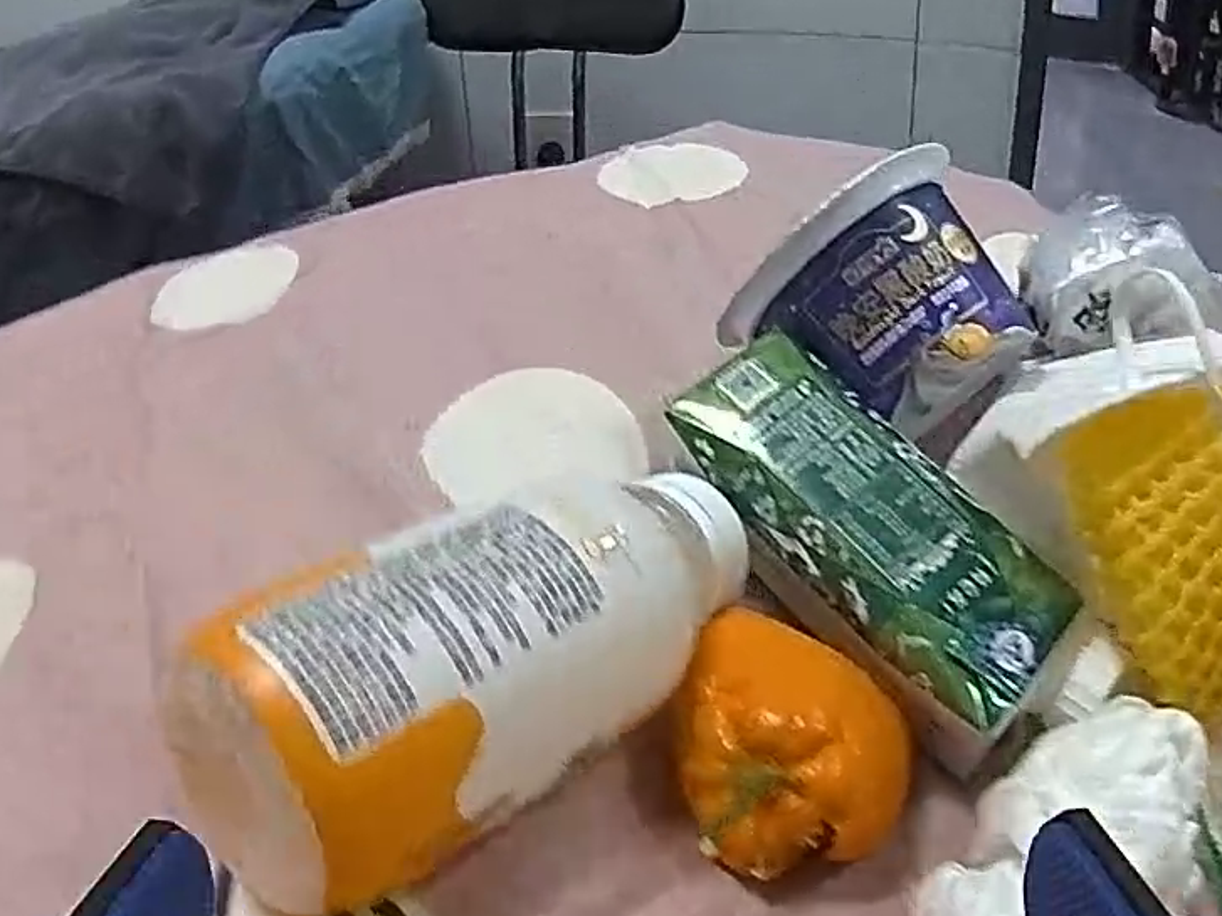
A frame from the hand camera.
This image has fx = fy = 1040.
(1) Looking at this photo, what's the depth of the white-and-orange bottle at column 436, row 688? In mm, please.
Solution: about 174 mm
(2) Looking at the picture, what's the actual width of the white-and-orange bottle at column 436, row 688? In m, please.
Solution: about 0.058 m
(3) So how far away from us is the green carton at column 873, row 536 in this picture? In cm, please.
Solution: about 24.5 cm
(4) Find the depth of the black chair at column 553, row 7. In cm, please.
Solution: about 106.5 cm
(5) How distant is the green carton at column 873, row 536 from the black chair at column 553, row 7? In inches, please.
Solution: about 40.4 in
